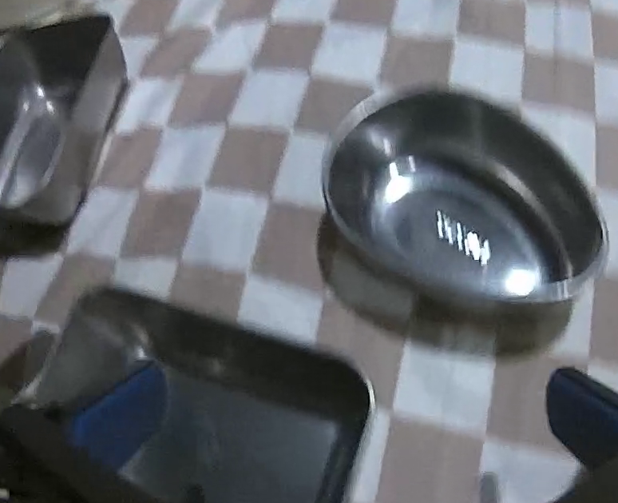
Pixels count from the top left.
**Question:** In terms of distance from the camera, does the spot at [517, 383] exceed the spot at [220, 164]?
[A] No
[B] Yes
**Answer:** A

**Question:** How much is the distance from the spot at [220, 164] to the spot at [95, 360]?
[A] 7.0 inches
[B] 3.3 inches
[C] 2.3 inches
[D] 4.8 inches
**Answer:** D

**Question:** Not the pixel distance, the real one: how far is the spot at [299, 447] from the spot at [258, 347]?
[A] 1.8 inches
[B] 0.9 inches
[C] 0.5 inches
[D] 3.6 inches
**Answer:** A

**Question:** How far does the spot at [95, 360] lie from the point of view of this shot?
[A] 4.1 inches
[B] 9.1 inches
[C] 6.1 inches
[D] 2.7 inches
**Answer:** B

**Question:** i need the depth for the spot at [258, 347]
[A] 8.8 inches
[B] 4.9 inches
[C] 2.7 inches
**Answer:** A

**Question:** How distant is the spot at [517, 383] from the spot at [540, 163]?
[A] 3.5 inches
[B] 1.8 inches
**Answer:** A

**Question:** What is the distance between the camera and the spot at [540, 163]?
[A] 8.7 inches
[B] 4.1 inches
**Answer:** A

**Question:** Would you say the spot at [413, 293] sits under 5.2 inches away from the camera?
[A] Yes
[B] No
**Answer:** B

